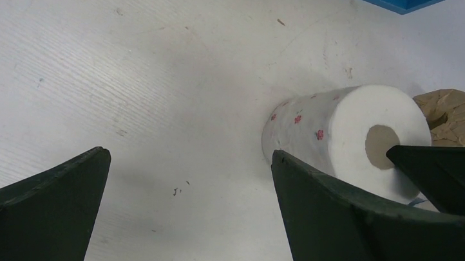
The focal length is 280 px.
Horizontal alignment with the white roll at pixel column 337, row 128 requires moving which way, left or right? right
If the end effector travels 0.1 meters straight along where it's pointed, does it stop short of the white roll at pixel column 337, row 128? no
